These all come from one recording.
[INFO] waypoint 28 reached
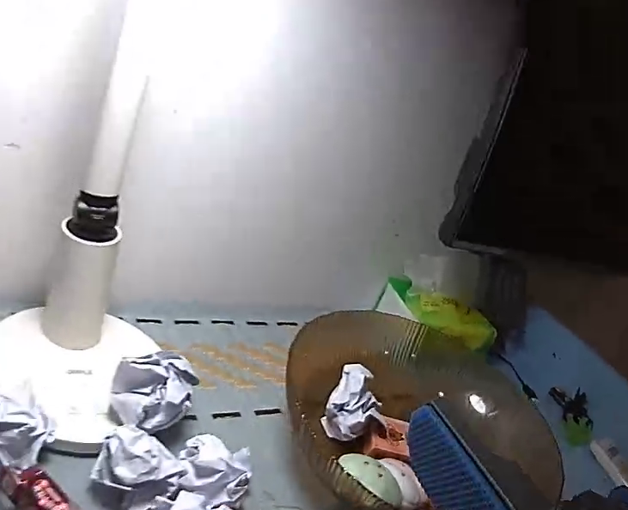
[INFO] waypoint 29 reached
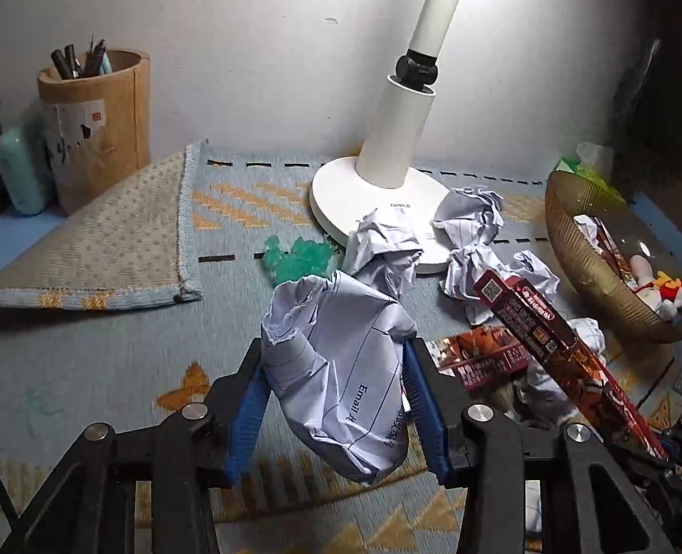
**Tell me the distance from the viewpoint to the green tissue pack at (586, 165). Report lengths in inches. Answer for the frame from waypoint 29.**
Around 18.0 inches.

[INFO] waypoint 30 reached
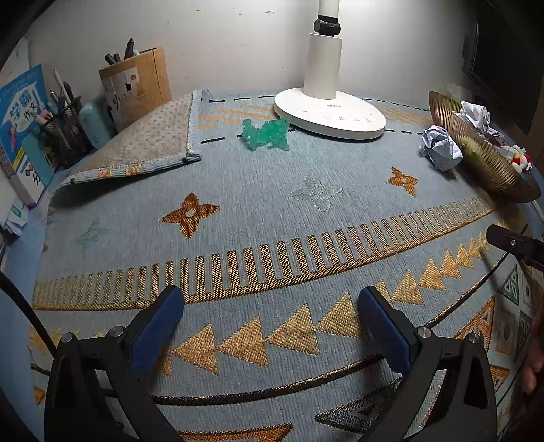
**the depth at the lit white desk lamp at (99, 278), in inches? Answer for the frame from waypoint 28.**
About 14.6 inches.

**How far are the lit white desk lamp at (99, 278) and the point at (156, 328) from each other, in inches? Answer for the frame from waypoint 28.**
Looks like 5.1 inches.

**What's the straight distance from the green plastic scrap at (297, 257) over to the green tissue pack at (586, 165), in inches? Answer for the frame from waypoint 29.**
Approximately 20.9 inches.

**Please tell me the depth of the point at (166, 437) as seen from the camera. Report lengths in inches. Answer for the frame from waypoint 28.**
Roughly 14.6 inches from the viewpoint.

